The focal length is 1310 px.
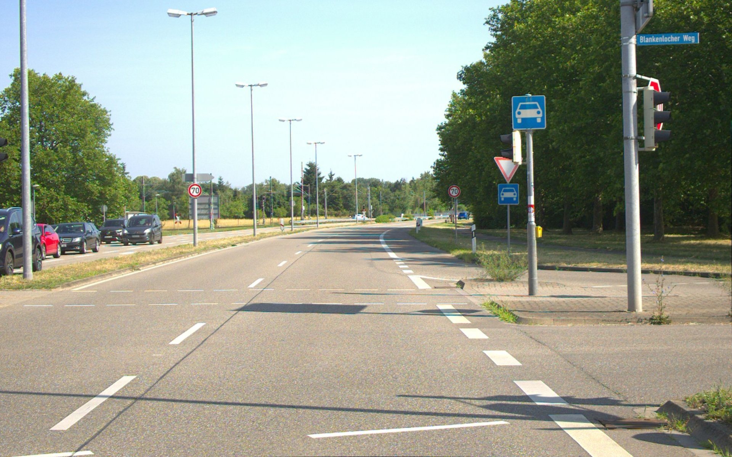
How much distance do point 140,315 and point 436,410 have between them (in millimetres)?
10202

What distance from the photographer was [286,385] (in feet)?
37.7

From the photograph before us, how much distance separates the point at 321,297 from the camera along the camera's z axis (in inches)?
923

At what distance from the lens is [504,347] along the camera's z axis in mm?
14728

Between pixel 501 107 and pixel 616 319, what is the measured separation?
60.1 m

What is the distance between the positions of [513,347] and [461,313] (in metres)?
5.07

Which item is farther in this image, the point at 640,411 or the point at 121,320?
the point at 121,320

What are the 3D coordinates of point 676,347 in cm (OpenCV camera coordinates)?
(353, 139, 1471)

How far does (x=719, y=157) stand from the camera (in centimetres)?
4897

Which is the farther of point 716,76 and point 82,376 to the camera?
point 716,76

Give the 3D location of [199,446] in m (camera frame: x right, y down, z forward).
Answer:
(-1.07, 1.44, 8.52)

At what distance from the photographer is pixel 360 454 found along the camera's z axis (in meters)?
8.20

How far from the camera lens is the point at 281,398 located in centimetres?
1074

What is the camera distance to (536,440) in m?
8.73

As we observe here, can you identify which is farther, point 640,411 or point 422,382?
point 422,382

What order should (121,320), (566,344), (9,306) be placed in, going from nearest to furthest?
(566,344)
(121,320)
(9,306)

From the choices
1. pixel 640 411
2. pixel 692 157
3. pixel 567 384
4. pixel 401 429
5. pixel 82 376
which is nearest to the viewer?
pixel 401 429

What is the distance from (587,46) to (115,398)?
47072mm

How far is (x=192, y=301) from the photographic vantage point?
2241 cm

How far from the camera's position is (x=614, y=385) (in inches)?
451

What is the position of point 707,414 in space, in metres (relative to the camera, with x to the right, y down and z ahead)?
(2.40, 1.32, 9.11)

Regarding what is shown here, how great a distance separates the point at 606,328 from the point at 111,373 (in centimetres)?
752

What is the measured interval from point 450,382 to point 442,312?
27.4 feet
